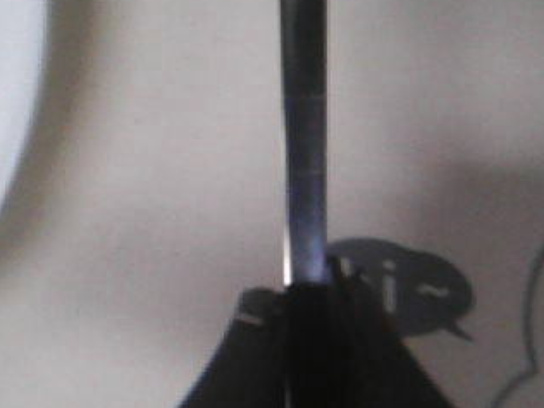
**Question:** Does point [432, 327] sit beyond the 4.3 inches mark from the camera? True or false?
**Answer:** True

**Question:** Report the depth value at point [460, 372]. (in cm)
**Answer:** 16.8 centimeters

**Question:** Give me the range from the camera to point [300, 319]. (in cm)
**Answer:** 11.5 centimeters

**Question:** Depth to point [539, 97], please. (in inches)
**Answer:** 6.3 inches

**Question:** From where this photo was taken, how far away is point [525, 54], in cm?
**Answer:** 15.9 centimeters

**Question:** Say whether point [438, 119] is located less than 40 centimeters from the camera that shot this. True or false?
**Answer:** True

